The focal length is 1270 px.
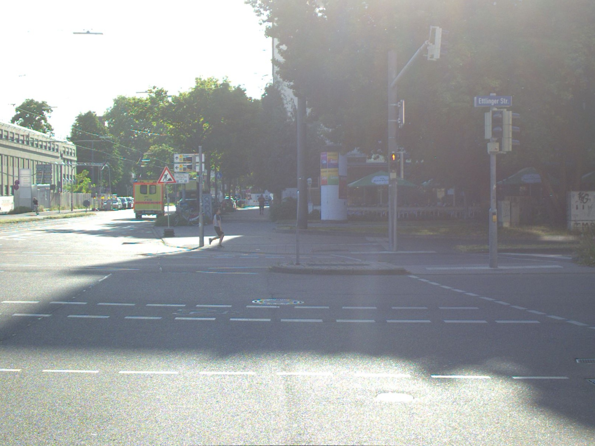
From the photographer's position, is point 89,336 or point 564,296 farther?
point 564,296

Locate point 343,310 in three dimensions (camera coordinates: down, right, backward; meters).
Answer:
(1.22, 0.64, -17.99)

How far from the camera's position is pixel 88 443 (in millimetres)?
8204

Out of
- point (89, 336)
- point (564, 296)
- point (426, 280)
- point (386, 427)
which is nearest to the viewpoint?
point (386, 427)

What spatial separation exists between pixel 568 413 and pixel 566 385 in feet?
5.01

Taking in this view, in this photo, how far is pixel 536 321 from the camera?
16665 millimetres

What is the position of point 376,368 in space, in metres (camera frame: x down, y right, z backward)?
(1.36, 0.75, -12.05)

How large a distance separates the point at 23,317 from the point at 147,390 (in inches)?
240

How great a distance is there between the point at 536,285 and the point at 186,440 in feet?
47.7

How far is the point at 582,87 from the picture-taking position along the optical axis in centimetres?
4298

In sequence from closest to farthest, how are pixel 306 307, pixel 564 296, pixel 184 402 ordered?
pixel 184 402, pixel 306 307, pixel 564 296

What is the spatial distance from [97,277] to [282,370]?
39.8ft

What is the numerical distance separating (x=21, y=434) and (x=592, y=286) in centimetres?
1500

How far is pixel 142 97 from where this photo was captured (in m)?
79.3

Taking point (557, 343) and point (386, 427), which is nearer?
point (386, 427)

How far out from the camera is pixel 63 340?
553 inches

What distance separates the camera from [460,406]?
9976mm

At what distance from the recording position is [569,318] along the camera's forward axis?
55.8ft

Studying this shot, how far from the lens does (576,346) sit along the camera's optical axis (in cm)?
1414

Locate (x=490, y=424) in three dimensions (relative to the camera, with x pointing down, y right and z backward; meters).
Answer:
(1.45, 1.39, -9.21)

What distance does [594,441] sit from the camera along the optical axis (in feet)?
28.2

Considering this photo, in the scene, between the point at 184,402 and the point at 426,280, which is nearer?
the point at 184,402

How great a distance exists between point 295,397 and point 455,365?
264 centimetres
